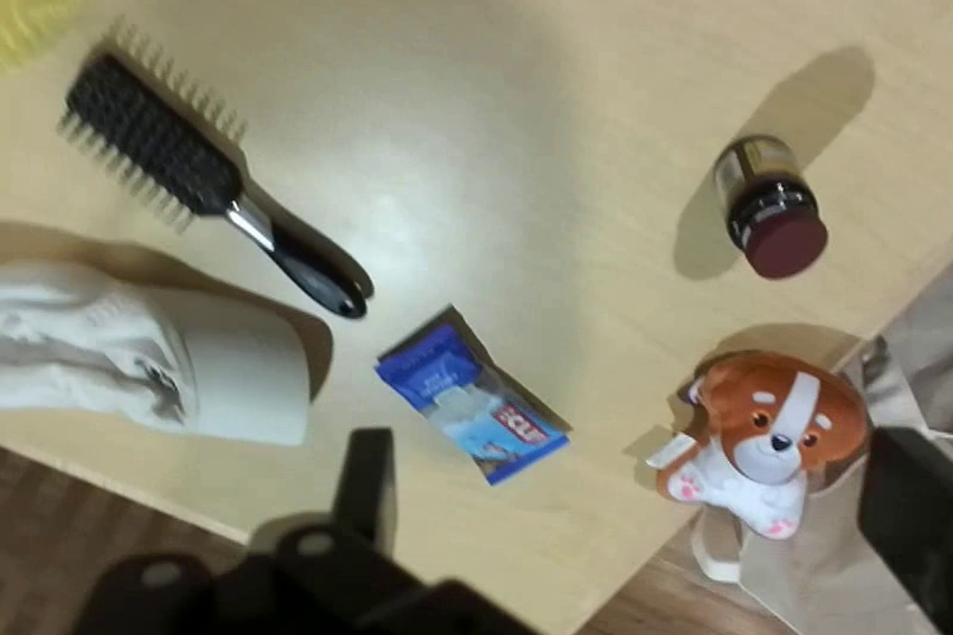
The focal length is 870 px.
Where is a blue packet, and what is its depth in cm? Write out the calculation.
Position in the image: (472, 403)
Edge pixels: (443, 431), (499, 374)
Size in the image = sqrt((499 - 443)^2 + (431 - 374)^2) = 80 px
Physical size ≈ 6.0 cm
Distance = focal length * physical size / size in the image = 870 * 6.0 / 80 = 65.2 cm
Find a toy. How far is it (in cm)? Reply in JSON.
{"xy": [780, 422], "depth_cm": 55.2}
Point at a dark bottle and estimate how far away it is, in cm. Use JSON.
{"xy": [768, 201], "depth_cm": 44.0}
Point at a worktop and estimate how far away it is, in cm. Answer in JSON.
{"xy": [584, 66], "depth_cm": 48.6}
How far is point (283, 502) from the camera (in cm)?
72.0
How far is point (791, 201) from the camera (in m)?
0.436
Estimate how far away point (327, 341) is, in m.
0.618
